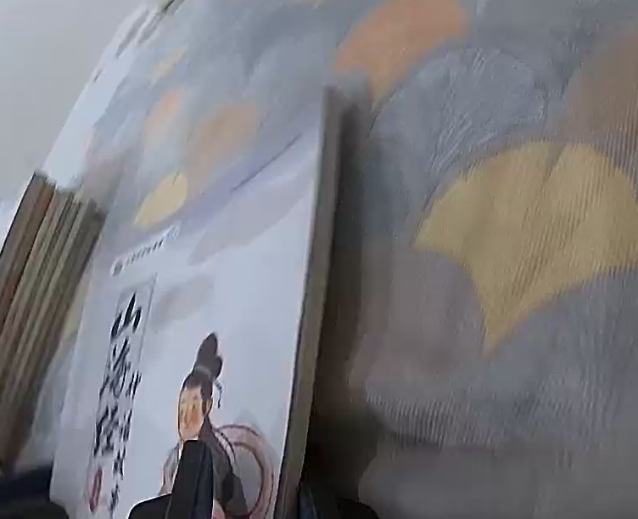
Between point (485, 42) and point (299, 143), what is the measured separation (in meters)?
0.072

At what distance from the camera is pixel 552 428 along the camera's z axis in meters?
0.082

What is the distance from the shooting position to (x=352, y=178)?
15.4 cm

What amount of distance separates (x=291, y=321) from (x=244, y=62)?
17.8cm

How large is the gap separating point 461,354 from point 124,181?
10.83 inches

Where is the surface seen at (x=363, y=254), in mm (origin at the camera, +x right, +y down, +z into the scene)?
(12, -1, 137)

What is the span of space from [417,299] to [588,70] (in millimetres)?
71

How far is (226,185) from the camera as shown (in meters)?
0.209

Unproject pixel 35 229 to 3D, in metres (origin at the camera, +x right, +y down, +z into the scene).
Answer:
(-0.182, -0.023, 0.303)

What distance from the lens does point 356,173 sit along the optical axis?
0.506 feet

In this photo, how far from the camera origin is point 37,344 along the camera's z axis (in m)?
0.299

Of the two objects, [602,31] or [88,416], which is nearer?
[602,31]

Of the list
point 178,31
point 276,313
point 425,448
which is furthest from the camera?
point 178,31

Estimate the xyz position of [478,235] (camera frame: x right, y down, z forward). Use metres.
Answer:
(0.036, -0.006, 0.113)

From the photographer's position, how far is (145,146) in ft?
1.051

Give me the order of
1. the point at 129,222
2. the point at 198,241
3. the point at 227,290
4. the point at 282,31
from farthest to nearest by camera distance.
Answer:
the point at 129,222 → the point at 282,31 → the point at 198,241 → the point at 227,290

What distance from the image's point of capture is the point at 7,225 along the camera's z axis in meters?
0.305

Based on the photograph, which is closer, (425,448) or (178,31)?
(425,448)

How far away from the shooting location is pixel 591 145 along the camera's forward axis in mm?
101

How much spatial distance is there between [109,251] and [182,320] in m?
0.125

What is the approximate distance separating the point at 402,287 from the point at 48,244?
263 millimetres

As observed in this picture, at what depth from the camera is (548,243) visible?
10.0 cm

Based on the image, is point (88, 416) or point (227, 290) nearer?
point (227, 290)
